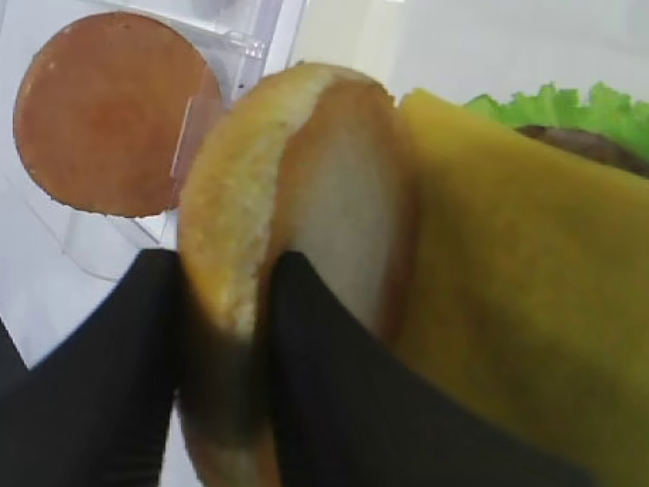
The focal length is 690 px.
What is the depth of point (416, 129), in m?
0.158
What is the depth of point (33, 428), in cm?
6.5
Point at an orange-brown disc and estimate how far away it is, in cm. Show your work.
Position in the image: (109, 85)
Endpoints: (70, 205), (149, 18)
Size in pixels = sqrt((149 - 70)**2 + (205 - 18)**2) = 203 px
Physical size ~ 8.7 cm
Depth = focal length * physical size / size in pixels = 690 * 8.7 / 203 = 29.6 cm
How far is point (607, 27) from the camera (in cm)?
18.8
